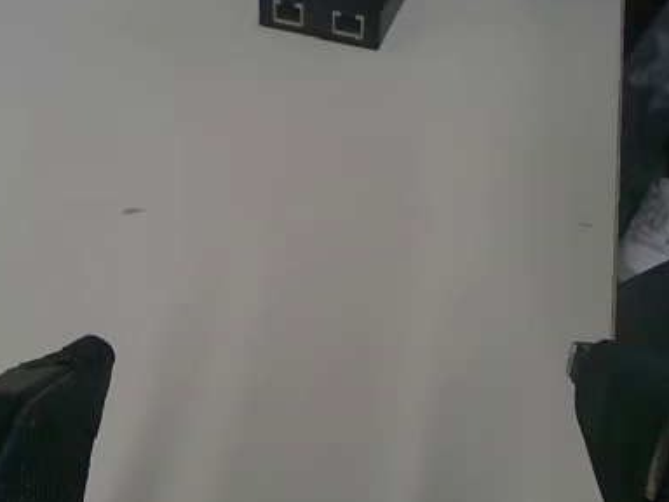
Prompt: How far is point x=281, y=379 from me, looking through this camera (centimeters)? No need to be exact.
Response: ~21 cm

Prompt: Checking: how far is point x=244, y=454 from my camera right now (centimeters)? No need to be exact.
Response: ~19 cm

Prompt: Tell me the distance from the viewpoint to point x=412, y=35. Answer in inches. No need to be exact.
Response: ~13 in

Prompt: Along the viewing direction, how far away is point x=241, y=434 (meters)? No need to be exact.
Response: ~0.20 m

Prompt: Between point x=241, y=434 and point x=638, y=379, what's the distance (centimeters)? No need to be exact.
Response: ~13 cm

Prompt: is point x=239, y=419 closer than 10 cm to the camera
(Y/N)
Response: N

